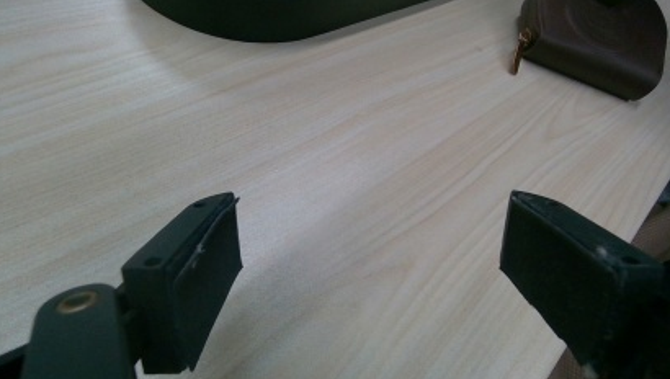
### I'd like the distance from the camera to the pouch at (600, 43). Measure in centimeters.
25.2

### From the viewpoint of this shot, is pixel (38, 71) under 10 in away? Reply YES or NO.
YES

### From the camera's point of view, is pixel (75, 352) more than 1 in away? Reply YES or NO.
YES

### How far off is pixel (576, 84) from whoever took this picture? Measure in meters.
0.265

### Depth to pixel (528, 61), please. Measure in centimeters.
26.5

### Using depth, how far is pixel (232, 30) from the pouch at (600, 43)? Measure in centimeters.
25.5

